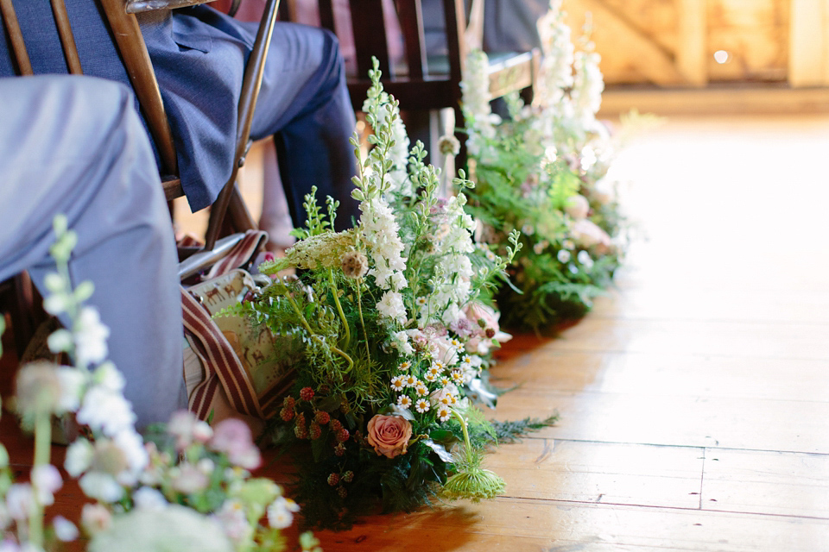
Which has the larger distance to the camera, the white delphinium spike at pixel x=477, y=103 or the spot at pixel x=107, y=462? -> white delphinium spike at pixel x=477, y=103
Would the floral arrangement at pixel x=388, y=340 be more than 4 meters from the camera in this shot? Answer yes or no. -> no
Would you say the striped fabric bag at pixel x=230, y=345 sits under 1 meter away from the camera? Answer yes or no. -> no
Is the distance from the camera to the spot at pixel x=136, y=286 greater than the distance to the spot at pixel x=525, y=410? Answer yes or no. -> no
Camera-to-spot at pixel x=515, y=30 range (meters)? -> 2.40
